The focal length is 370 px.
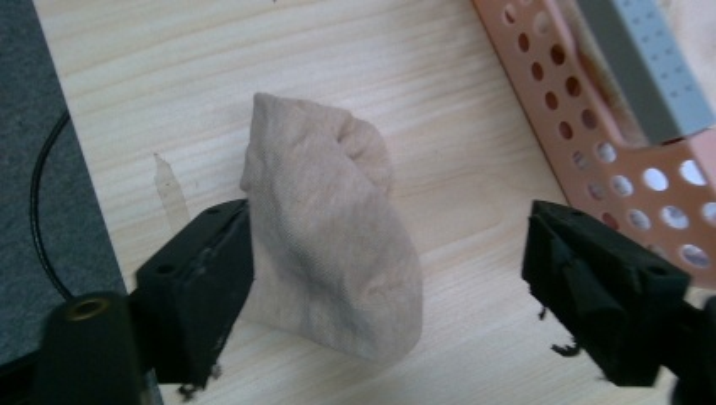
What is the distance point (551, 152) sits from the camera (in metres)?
0.180

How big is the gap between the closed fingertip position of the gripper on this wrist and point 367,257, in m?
0.025

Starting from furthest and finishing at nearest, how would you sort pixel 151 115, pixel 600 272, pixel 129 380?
pixel 151 115 > pixel 600 272 > pixel 129 380

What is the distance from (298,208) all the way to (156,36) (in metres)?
0.120

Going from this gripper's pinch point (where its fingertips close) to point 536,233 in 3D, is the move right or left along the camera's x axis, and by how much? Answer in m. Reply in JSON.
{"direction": "right", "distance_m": 0.035}

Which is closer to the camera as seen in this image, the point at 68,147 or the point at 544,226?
the point at 544,226

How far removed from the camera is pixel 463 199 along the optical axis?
0.180 meters

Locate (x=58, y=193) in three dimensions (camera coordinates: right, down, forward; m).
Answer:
(-0.609, -0.020, 0.738)

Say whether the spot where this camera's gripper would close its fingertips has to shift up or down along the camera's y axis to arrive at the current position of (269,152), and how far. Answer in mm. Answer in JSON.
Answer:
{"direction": "up", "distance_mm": 26}

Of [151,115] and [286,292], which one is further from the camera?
[151,115]

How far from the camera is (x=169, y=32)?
17.6cm

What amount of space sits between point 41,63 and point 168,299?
0.994 m

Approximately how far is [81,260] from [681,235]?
90.1 cm

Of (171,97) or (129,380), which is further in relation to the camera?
(171,97)

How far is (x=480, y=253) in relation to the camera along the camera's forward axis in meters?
0.178

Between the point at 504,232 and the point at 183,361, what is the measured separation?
0.508ft

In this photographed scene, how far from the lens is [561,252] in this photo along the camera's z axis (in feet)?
0.271

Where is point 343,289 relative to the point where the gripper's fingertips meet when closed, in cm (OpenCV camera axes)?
(-1.5, 2.3, 1.5)

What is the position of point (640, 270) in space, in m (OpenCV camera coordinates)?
(0.051, 0.012, 0.065)

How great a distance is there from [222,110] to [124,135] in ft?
0.150

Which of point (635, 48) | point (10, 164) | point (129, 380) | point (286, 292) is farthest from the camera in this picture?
point (10, 164)

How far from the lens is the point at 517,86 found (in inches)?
7.27

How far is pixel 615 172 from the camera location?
14.7 centimetres

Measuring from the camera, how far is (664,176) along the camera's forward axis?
12.7cm

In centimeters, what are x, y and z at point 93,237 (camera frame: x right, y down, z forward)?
(-53.4, 6.9, 73.4)

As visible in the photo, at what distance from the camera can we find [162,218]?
166 millimetres

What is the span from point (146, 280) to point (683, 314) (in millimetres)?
95
